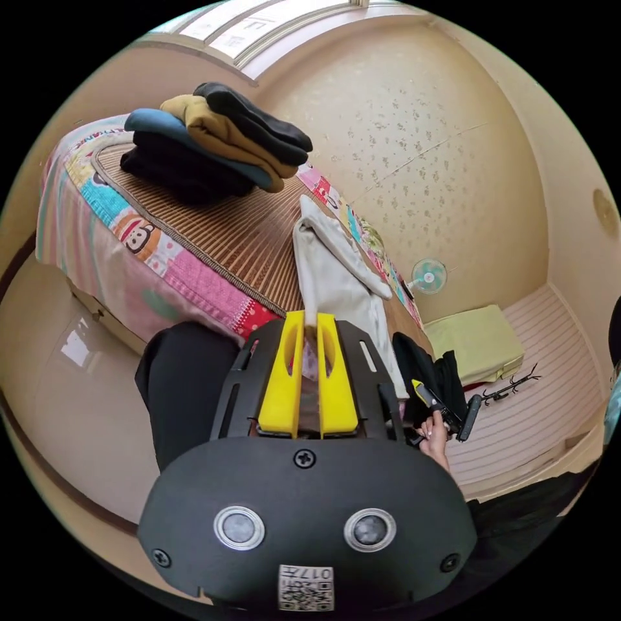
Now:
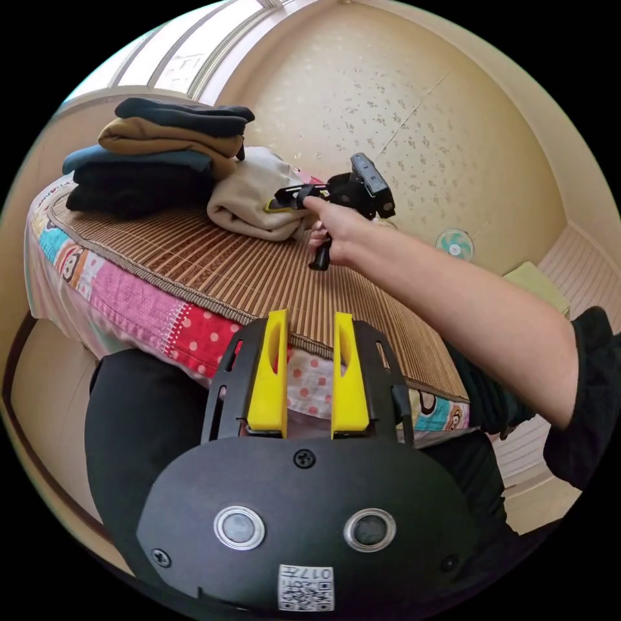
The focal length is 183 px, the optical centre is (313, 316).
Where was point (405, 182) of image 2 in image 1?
[404, 206]
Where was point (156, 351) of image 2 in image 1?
[225, 327]
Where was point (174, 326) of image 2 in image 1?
[243, 313]
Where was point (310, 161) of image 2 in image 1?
[325, 161]
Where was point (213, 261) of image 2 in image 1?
[262, 266]
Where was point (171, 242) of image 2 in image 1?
[232, 243]
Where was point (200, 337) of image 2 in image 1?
[259, 323]
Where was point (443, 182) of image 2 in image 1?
[438, 215]
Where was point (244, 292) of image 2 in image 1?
[284, 295]
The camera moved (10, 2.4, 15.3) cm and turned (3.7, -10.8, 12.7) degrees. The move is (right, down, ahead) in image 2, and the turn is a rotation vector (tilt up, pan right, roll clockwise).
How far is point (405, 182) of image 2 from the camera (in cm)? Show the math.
Match in image 1: (404, 206)
Lens distortion: too large to triangulate
Depth by eye ≈ 155.4 cm
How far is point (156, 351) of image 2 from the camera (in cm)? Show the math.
Match in image 1: (225, 327)
Lens distortion: too large to triangulate
Depth by eye ≈ 16.7 cm
